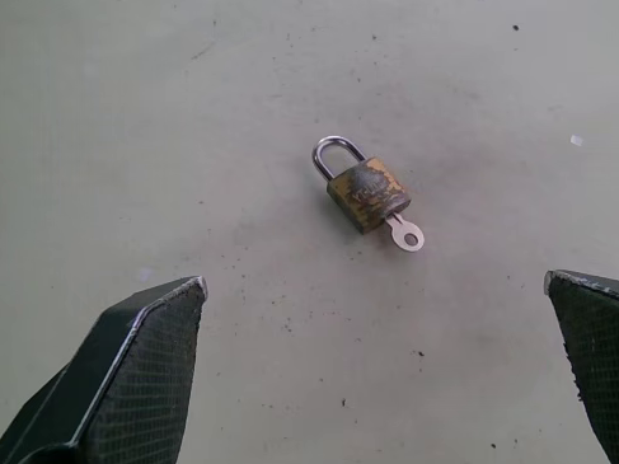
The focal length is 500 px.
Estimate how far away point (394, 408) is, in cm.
15.7
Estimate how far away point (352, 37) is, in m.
0.230
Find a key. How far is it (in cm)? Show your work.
Location: (404, 232)
Opposite edges: (388, 217), (420, 248)
Apparent span = sqrt((420 - 388)**2 + (248 - 217)**2) = 45 px
Actual span ~ 1.6 cm
Depth = focal length * actual span / apparent span = 500 * 1.6 / 45 = 17.8 cm
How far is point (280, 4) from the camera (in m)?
0.234
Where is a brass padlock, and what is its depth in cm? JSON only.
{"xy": [365, 192], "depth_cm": 18.4}
